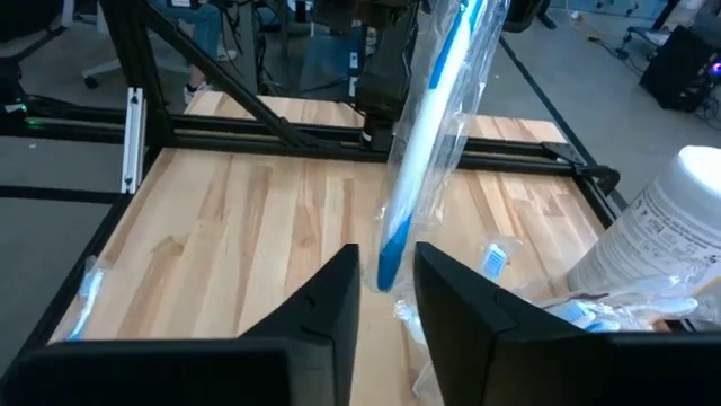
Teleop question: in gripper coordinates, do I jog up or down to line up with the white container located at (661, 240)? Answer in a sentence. Go down.
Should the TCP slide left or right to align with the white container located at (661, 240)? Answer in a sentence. I'm going with right.
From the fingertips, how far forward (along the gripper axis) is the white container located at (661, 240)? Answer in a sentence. That'd be 23.3 centimetres.
